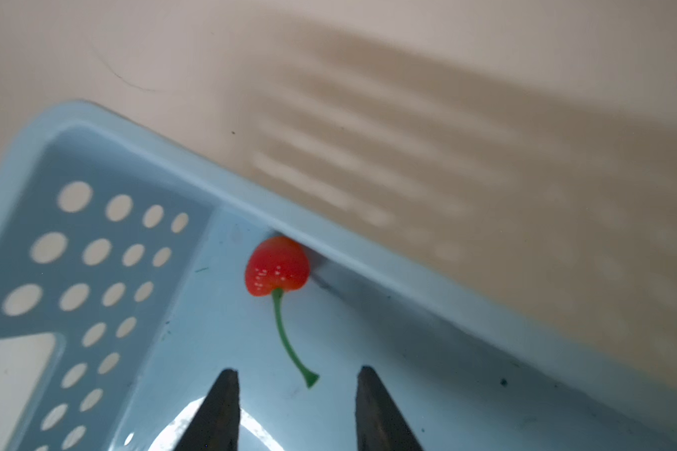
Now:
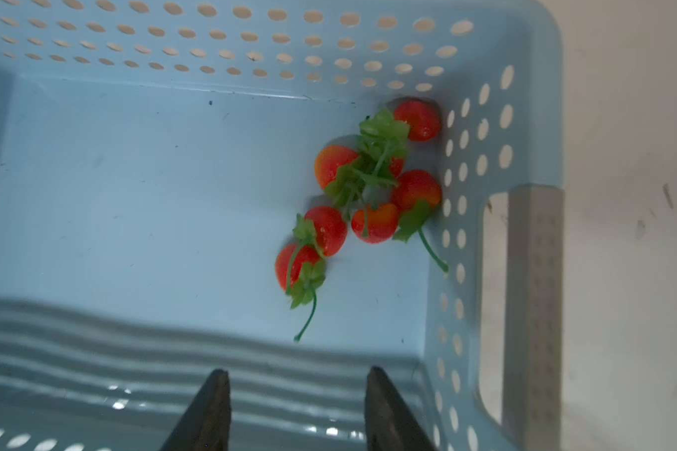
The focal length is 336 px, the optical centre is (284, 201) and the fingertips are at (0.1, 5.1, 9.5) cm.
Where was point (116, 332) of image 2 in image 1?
out of view
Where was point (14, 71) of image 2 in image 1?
[217, 202]
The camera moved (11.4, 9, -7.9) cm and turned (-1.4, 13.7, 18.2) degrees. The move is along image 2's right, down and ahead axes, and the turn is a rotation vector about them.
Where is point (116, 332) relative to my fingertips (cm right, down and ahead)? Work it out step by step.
In image 1: out of view, so can't triangulate
Depth by eye ~ 20.4 cm
Right of the camera ~ -10.2 cm
Down from the camera ~ 7.5 cm
Offset = (right, down, depth) - fingertips = (-10.2, 7.5, 20.4) - (0.1, 5.1, 9.5) = (-10.3, 2.4, 10.9) cm
Between the fingers? no
